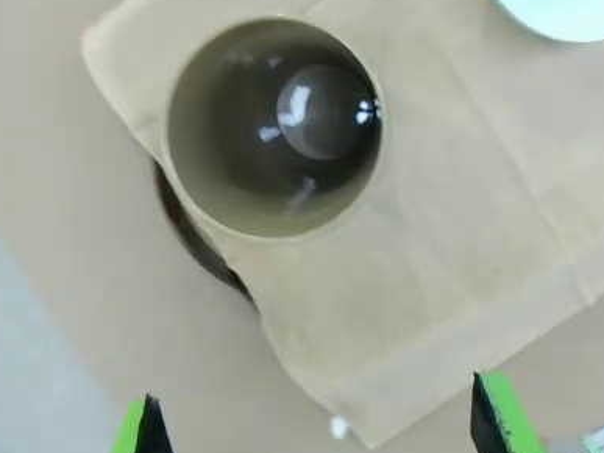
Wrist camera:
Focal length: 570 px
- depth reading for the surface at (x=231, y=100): 287 millimeters
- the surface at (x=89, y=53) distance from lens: 358 millimeters
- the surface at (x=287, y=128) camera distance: 365 millimeters
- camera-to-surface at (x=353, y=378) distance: 391 millimeters
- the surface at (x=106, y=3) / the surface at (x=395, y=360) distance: 324 millimeters
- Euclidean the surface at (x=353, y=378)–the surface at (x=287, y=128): 179 millimeters
